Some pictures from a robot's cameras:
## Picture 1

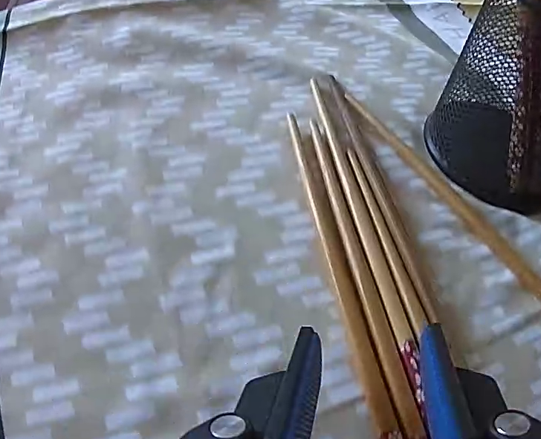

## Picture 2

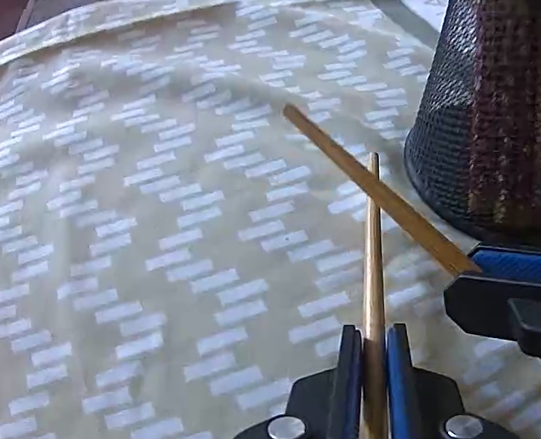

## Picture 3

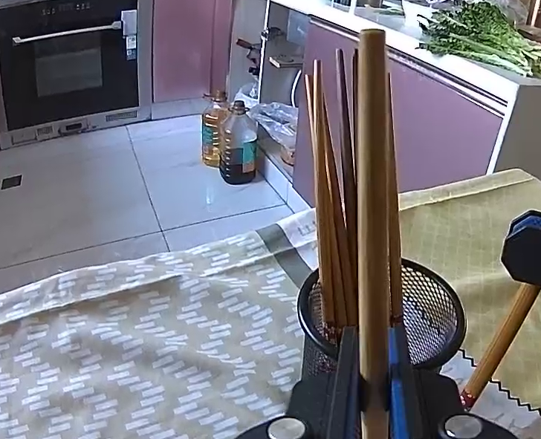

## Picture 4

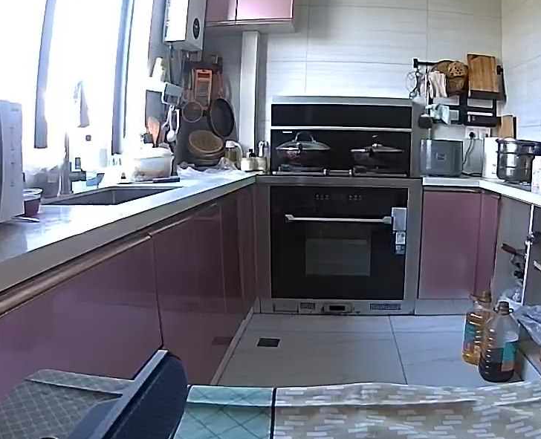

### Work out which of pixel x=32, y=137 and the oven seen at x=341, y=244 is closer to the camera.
pixel x=32, y=137

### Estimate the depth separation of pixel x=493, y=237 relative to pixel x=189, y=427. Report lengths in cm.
about 183.4 cm

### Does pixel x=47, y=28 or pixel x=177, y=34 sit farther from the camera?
pixel x=177, y=34

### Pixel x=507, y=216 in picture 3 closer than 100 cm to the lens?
yes

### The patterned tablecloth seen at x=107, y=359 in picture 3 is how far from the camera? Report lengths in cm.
about 30.9 cm

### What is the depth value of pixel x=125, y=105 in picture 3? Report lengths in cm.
about 235.6 cm

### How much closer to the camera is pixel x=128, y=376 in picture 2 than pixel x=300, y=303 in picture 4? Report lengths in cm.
244.8 cm

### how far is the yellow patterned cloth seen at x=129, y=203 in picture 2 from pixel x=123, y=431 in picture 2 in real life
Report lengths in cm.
about 8.5 cm

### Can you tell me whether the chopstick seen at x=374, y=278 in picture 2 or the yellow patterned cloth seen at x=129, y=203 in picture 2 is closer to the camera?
the chopstick

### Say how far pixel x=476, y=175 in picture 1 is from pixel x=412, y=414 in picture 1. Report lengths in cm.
about 11.5 cm

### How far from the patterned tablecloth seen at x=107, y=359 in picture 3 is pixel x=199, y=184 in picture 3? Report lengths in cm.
about 166.3 cm

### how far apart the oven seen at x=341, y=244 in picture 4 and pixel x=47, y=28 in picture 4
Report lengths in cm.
about 184.3 cm

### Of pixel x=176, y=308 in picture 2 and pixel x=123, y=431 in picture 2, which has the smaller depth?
pixel x=123, y=431 in picture 2

